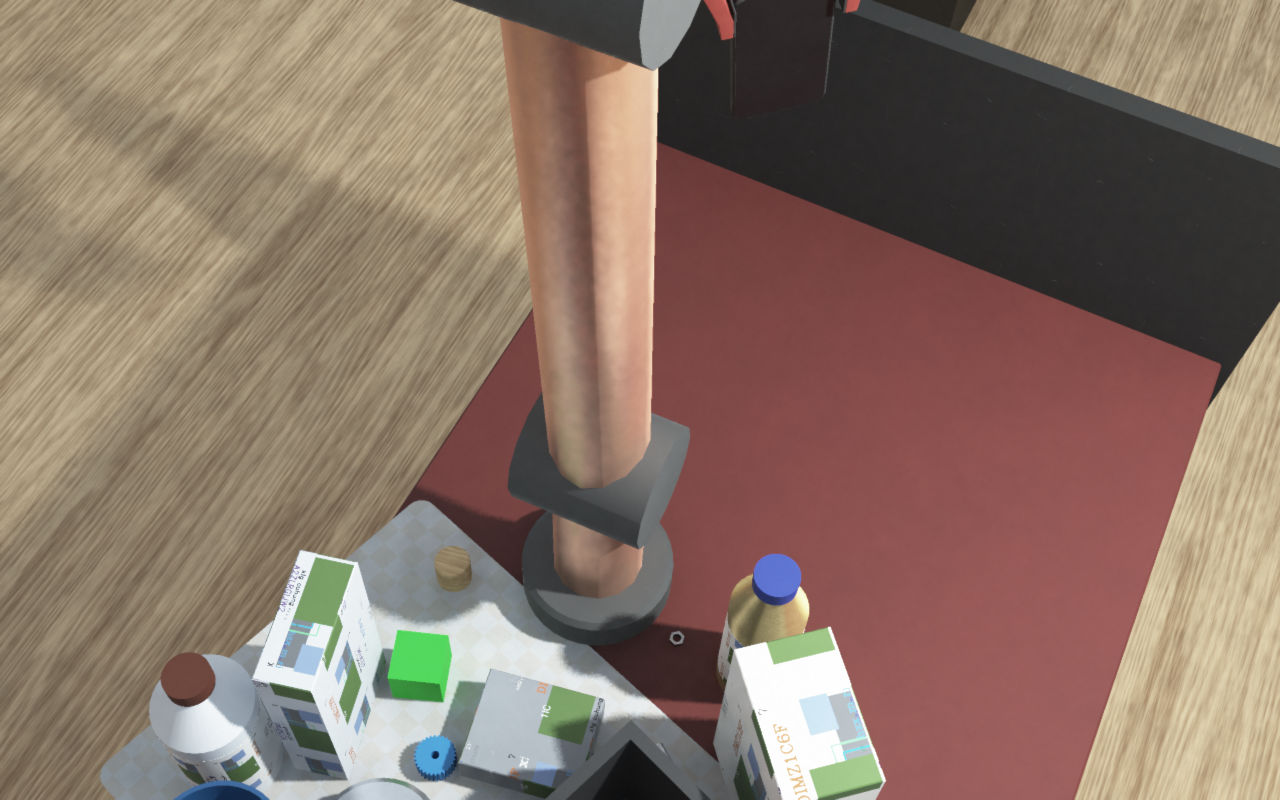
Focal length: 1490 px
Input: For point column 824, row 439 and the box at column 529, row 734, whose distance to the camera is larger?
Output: point column 824, row 439
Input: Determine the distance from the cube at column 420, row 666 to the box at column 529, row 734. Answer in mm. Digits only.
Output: 89
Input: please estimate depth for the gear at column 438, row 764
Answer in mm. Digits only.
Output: 1014
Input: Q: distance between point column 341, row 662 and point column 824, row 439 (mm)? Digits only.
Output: 434
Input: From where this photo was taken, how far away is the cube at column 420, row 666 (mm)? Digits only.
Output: 1028
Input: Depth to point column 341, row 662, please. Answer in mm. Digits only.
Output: 937
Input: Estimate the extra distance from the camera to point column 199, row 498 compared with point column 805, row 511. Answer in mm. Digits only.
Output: 926
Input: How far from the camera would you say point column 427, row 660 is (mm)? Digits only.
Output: 1030
